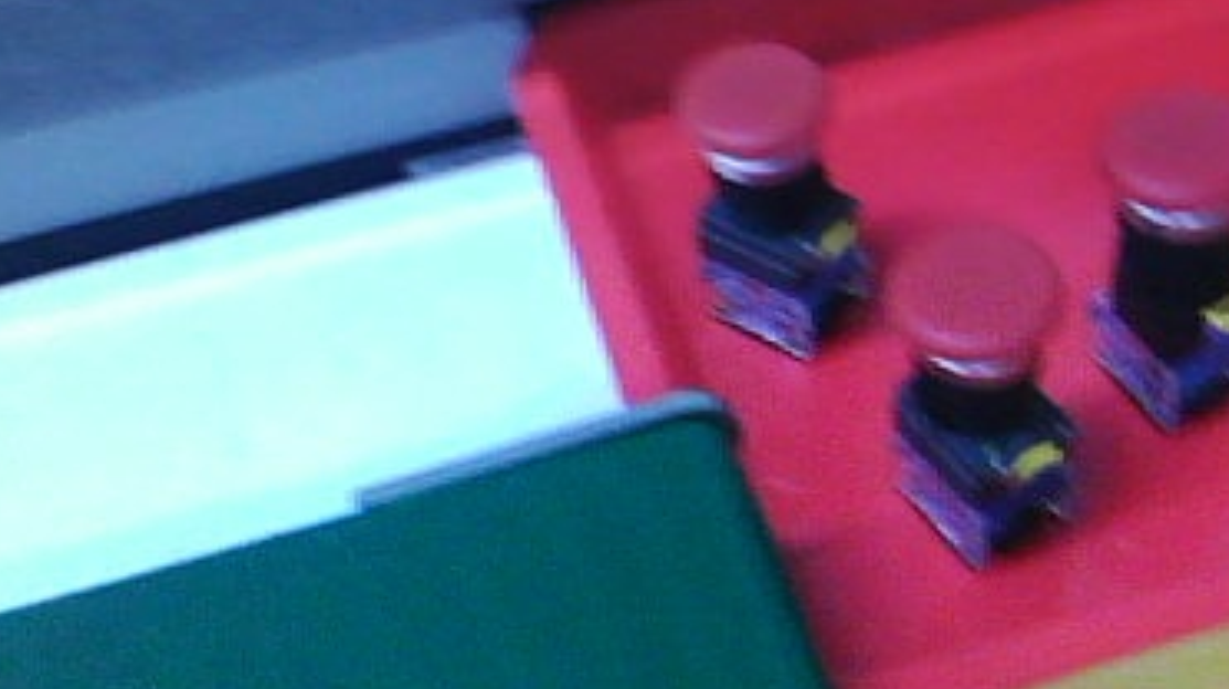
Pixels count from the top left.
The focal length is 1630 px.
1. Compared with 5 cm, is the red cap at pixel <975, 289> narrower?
Yes.
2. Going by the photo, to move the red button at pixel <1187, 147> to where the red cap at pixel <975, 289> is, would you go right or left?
Left.
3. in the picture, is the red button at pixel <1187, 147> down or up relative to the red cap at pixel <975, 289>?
Up.
